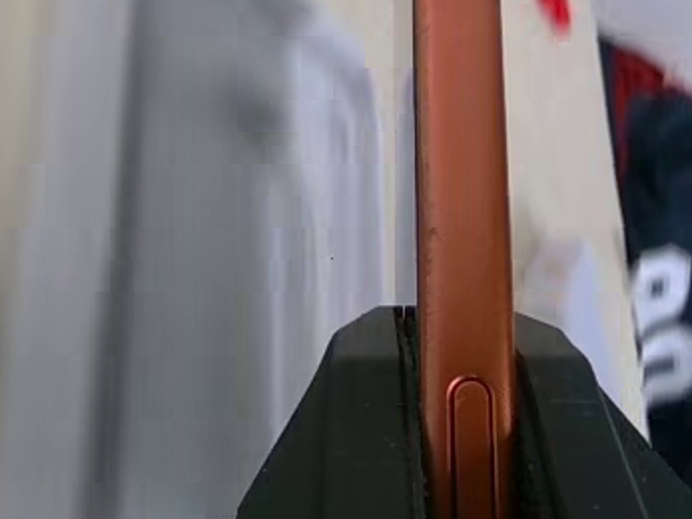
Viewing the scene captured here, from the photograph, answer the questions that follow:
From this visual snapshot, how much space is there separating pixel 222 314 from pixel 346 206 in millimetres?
72

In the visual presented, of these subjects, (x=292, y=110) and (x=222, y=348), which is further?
(x=292, y=110)

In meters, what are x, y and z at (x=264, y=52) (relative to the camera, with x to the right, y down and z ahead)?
(-0.021, -0.054, 0.205)

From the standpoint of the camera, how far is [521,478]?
6.7 cm

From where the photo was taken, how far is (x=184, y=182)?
16.5 cm

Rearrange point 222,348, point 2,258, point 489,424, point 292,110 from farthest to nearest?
1. point 292,110
2. point 222,348
3. point 2,258
4. point 489,424

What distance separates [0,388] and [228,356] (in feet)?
0.190

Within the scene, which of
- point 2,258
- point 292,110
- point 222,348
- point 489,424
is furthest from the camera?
point 292,110

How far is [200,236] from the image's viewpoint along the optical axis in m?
0.167

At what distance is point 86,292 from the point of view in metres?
0.134

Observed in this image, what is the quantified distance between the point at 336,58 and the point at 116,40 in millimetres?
100

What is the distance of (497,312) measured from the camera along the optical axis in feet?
0.232

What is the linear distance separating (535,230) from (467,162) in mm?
378

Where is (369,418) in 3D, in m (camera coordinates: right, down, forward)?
(0.002, 0.014, 0.069)

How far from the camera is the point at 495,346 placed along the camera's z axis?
70mm

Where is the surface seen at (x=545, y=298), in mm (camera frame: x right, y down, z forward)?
(98, 19, 386)

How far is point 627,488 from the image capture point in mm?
62

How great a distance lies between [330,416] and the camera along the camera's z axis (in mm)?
69

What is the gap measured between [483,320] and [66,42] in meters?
0.105

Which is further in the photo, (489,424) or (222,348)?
(222,348)

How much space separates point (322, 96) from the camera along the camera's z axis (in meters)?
0.230

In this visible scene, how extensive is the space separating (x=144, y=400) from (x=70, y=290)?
0.025 m

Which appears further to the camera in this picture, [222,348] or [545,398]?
[222,348]
